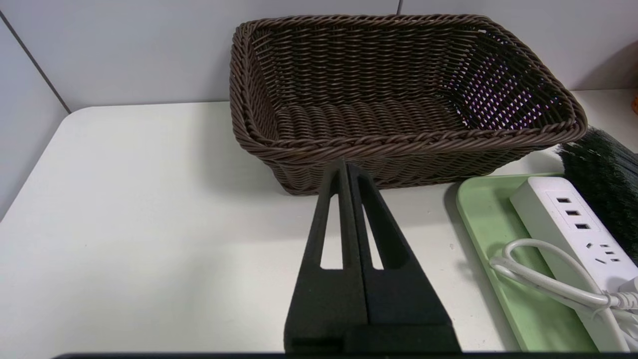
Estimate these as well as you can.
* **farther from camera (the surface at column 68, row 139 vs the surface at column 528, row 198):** the surface at column 68, row 139
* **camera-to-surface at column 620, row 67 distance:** 44.8cm
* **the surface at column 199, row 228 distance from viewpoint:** 29.9cm
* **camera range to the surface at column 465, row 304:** 26.2cm
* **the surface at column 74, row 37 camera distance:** 33.9cm
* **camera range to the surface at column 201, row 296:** 25.8cm
